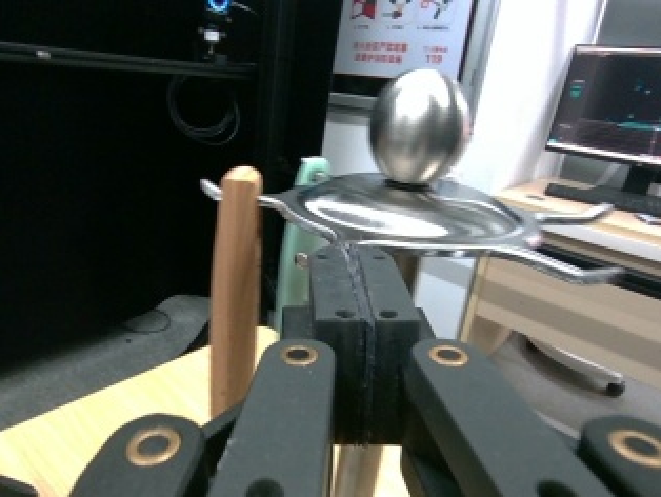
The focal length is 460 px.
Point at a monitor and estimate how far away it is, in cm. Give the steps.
Location: (655, 112)
Opposite edges: (650, 49), (650, 180)
Size in the image = 180 - 49 = 131 px
Real size ~ 41.2 cm
Distance = focal length * real size / size in the image = 460 * 41.2 / 131 = 144.7 cm
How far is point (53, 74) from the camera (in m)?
1.216
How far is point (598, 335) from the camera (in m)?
1.300
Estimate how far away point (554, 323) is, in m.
1.381
